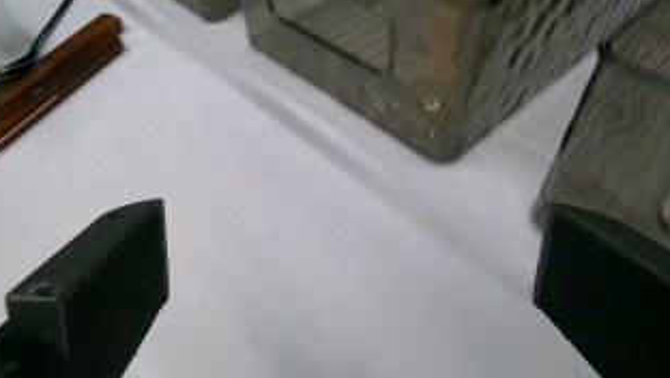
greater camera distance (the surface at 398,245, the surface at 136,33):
the surface at 136,33
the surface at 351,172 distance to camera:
8 in
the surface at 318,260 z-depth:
7 in
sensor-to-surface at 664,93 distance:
5 in
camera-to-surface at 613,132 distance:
6 in
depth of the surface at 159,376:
6 in
